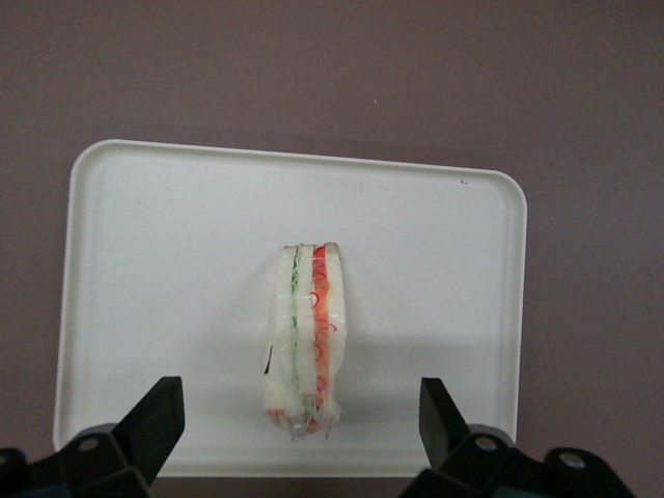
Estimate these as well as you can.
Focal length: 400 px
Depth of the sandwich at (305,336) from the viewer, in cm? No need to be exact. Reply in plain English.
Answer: Maybe 29 centimetres.
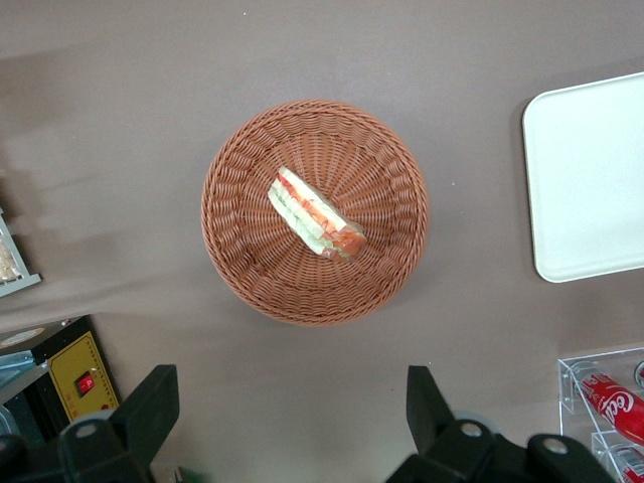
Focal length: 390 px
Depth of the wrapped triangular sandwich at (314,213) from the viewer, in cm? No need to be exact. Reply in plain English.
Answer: Maybe 45 centimetres.
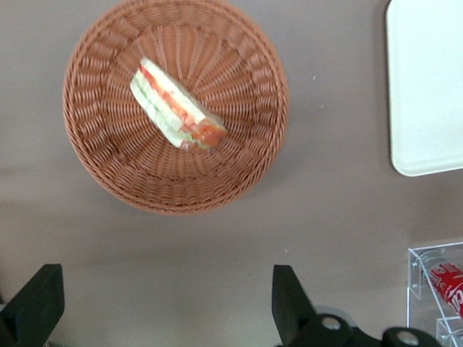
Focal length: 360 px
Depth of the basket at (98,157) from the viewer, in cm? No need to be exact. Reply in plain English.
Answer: Maybe 50 centimetres.
